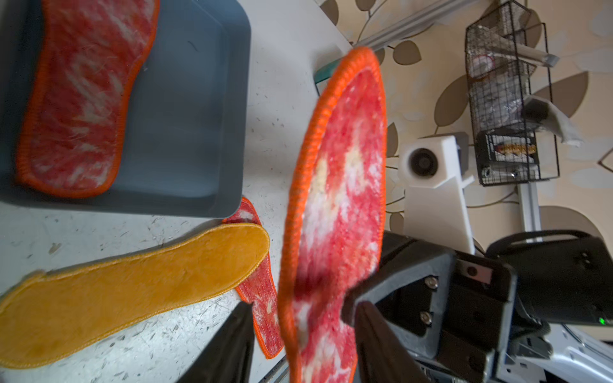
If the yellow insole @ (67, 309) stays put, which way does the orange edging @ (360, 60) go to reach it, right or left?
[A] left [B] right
A
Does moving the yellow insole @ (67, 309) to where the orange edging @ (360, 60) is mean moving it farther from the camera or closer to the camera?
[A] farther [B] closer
B
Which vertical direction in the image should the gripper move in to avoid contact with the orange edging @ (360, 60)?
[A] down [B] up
A
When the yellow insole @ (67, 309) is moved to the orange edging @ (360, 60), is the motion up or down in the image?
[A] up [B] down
A
